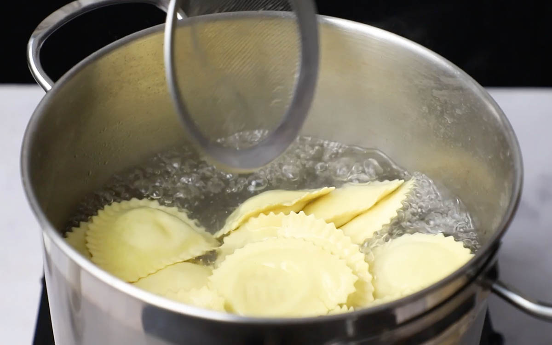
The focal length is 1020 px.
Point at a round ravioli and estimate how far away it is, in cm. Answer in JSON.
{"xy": [282, 279], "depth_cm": 48.1}
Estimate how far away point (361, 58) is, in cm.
58.4
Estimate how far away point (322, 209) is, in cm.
56.7
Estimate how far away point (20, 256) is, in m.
0.619
